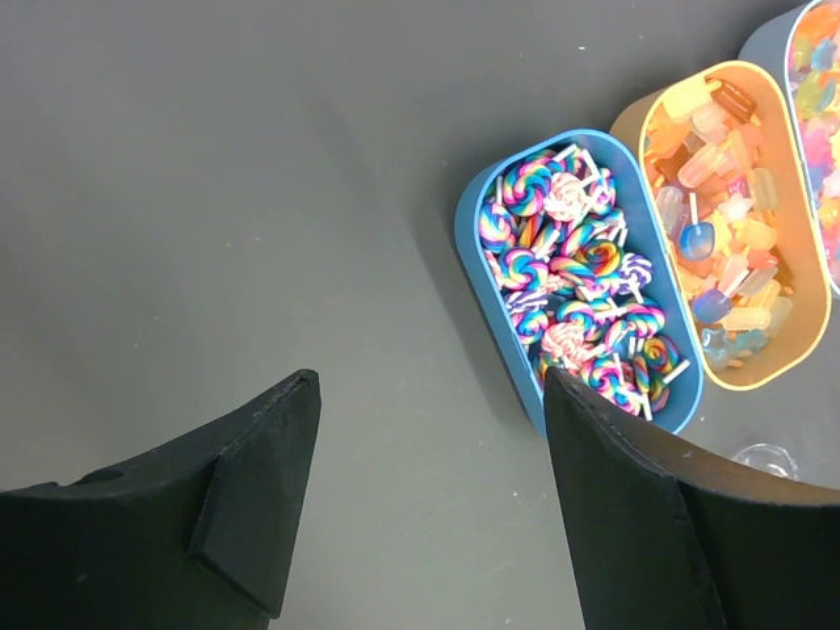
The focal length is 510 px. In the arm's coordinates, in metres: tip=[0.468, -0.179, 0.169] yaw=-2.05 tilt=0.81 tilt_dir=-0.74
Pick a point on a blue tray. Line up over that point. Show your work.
Blue tray: pixel (646, 239)
Spot straight below the gripper: (366, 324)
Offset right in the picture ≈ 0.158 m
Offset up in the picture ≈ 0.047 m
Picture right, in the arm's axes = (cos(yaw), sin(yaw)) = (cos(-2.05), sin(-2.05)) = (-0.461, -0.887)
Picture up, in the arm's axes = (-sin(yaw), cos(yaw)) = (0.887, -0.461)
Move = offset right × picture right + offset up × picture up = 0.158 × (-0.461, -0.887) + 0.047 × (0.887, -0.461) = (-0.031, -0.162) m
New position = tip + move = (0.468, -0.179) + (-0.031, -0.162) = (0.437, -0.341) m
Distance to move = √((-0.031)² + (-0.162)²) = 0.165 m
Lined up to begin with (within 0.02 m)? 0.165 ≥ 0.02, so no
